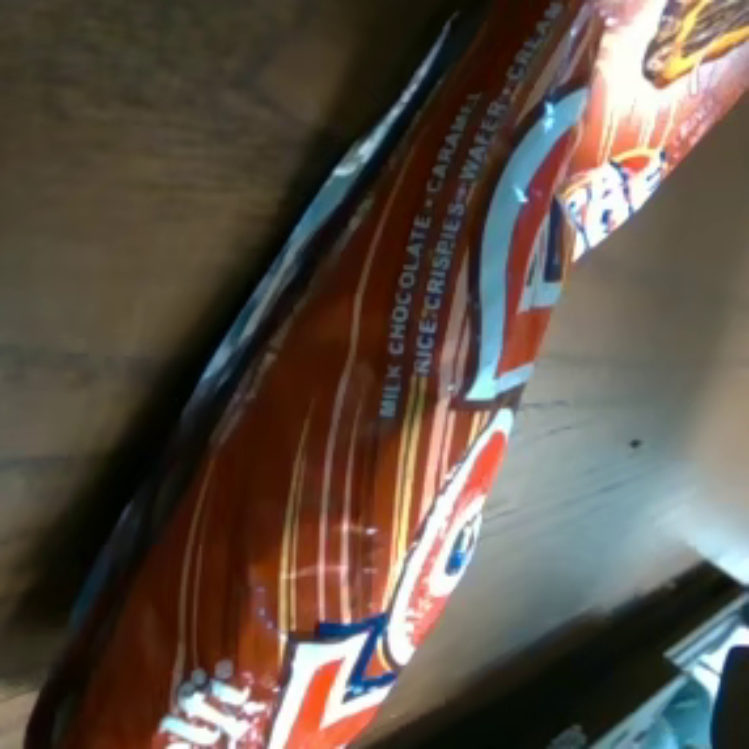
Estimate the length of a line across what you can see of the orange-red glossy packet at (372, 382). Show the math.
True size ≈ 3.3 cm
Edge pixels: (250, 306), (501, 462)
Size in the image = √((501 − 250)² + (462 − 306)²) = 296 px
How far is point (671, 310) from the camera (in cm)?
18.1
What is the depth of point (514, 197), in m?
0.085
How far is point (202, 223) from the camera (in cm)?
8.5
